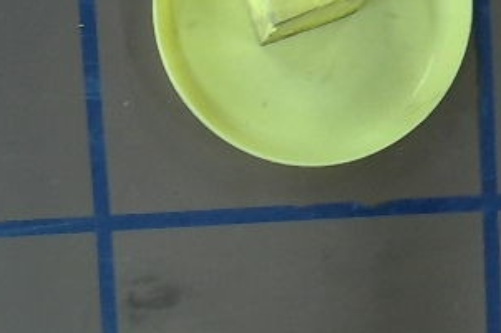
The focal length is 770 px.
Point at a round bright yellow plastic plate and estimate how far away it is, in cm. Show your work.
Position in the image: (329, 95)
Edges: (153, 8), (470, 8)
Size in the image = 470 − 153 = 317 px
Actual size ≈ 18.3 cm
Depth = focal length × actual size / size in the image = 770 × 18.3 / 317 = 44.5 cm
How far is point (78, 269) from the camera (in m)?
0.470
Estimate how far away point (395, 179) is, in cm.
46.6
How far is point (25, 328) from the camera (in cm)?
47.3
